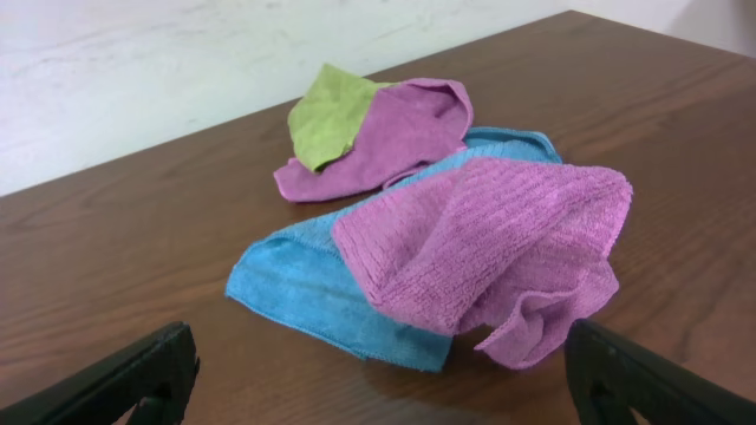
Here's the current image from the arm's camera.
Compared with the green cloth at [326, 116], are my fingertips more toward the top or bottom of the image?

Bottom.

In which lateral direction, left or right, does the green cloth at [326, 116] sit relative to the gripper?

Left.

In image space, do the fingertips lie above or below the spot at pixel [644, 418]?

Above.

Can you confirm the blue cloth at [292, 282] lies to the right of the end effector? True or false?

False.

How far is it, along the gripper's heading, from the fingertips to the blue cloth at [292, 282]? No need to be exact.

7 in.

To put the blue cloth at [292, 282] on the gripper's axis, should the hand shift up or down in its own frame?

Down.

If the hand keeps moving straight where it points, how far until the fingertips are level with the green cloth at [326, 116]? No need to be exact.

15 in.

